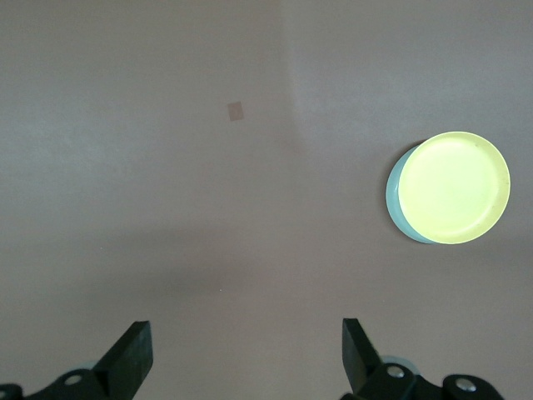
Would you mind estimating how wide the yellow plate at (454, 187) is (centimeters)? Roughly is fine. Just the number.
18

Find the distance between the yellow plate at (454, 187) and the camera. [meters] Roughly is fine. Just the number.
0.54

